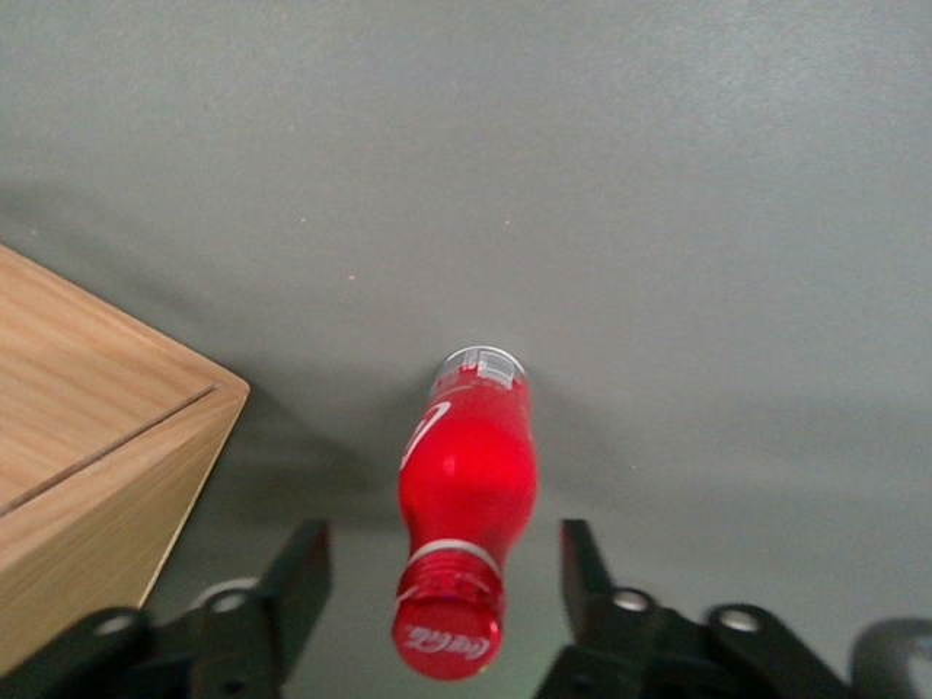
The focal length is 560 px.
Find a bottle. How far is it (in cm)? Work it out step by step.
Pixel: (468, 481)
Endpoints: (402, 510), (529, 516)
Apparent size = sqrt((529 - 402)^2 + (516 - 510)^2) = 127 px
Physical size ≈ 4.3 cm
Depth = focal length * physical size / apparent size = 560 * 4.3 / 127 = 19.0 cm
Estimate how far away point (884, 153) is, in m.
0.274
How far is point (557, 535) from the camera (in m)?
0.335
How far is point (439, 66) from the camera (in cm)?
27.1
